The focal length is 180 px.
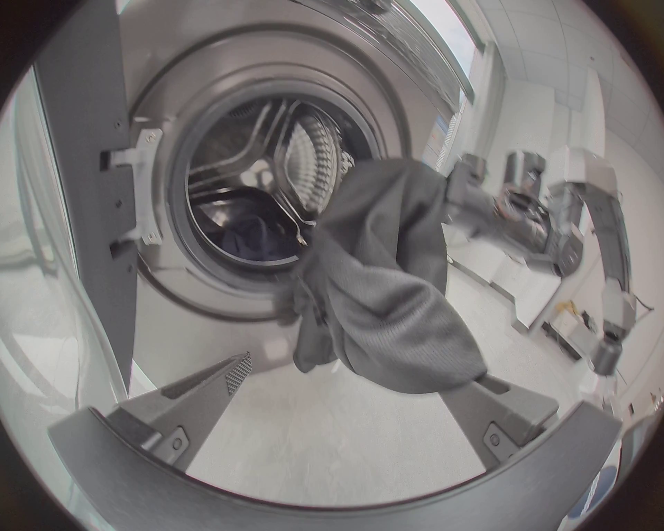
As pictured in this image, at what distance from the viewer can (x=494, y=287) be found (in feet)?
5.75

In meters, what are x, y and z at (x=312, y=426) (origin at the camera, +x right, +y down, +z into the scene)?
(-0.041, 0.344, 0.302)

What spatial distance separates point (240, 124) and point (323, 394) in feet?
2.26

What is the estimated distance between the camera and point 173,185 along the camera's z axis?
5.63 inches

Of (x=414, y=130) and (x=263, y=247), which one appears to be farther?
(x=263, y=247)

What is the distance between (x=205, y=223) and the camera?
0.42 metres

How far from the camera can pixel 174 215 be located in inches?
6.28

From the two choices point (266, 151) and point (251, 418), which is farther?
point (266, 151)

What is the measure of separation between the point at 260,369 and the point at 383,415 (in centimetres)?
32.6

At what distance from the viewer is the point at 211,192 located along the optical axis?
387 millimetres

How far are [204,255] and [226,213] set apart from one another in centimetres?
29.3

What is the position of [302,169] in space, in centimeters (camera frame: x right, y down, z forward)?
(-8.5, -28.3, 48.8)

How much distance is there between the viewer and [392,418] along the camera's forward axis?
1.143 ft

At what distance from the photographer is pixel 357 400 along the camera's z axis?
1.245 ft

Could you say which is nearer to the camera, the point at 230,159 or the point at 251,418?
the point at 251,418

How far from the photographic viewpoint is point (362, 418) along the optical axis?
0.34 meters

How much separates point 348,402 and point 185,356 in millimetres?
381

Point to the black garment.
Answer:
(387, 291)
